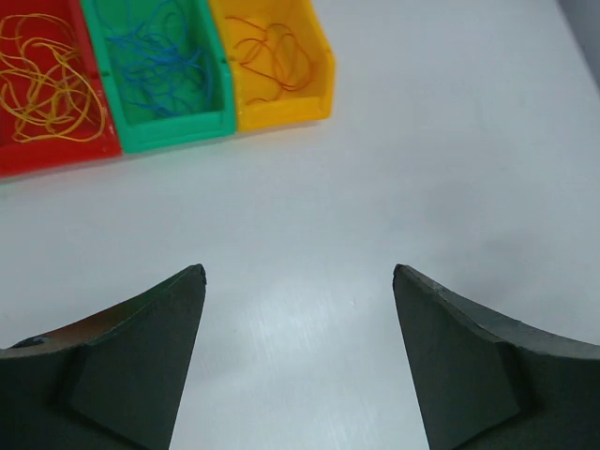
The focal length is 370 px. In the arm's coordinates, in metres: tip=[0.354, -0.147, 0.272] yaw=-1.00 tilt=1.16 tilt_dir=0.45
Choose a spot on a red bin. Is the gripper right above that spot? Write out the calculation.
Red bin: pixel (56, 155)
Spot straight below the gripper: (234, 308)
Error right in the image ~ -0.180 m
Error up in the image ~ 0.137 m
Image right, in the arm's axes = (cos(yaw), sin(yaw)) = (cos(-1.00), sin(-1.00)) = (0.540, -0.841)
Image up, in the arm's axes = (-sin(yaw), cos(yaw)) = (0.841, 0.540)
Move = error right * image right + error up * image up = -0.180 * (0.540, -0.841) + 0.137 * (0.841, 0.540) = (0.018, 0.225) m
Target = tip + move = (0.354, -0.147) + (0.018, 0.225) = (0.372, 0.078) m
Length of the move = sqrt(0.018**2 + 0.225**2) = 0.226 m
Lined up (within 0.02 m)? 0.226 >= 0.02, so no
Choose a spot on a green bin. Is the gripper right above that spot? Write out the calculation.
Green bin: pixel (178, 131)
Spot straight below the gripper: (234, 308)
Error right in the image ~ -0.072 m
Error up in the image ~ 0.178 m
Image right, in the arm's axes = (cos(yaw), sin(yaw)) = (cos(-1.00), sin(-1.00)) = (0.540, -0.841)
Image up, in the arm's axes = (-sin(yaw), cos(yaw)) = (0.841, 0.540)
Move = error right * image right + error up * image up = -0.072 * (0.540, -0.841) + 0.178 * (0.841, 0.540) = (0.111, 0.157) m
Target = tip + move = (0.354, -0.147) + (0.111, 0.157) = (0.465, 0.010) m
Length of the move = sqrt(0.111**2 + 0.157**2) = 0.192 m
Lined up (within 0.02 m)? 0.192 >= 0.02, so no
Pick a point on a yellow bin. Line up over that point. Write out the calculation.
Yellow bin: pixel (281, 108)
Spot straight below the gripper: (234, 308)
Error right in the image ~ 0.037 m
Error up in the image ~ 0.223 m
Image right, in the arm's axes = (cos(yaw), sin(yaw)) = (cos(-1.00), sin(-1.00)) = (0.540, -0.841)
Image up, in the arm's axes = (-sin(yaw), cos(yaw)) = (0.841, 0.540)
Move = error right * image right + error up * image up = 0.037 * (0.540, -0.841) + 0.223 * (0.841, 0.540) = (0.208, 0.089) m
Target = tip + move = (0.354, -0.147) + (0.208, 0.089) = (0.562, -0.058) m
Length of the move = sqrt(0.208**2 + 0.089**2) = 0.226 m
Lined up before the move (within 0.02 m)? 0.226 >= 0.02, so no
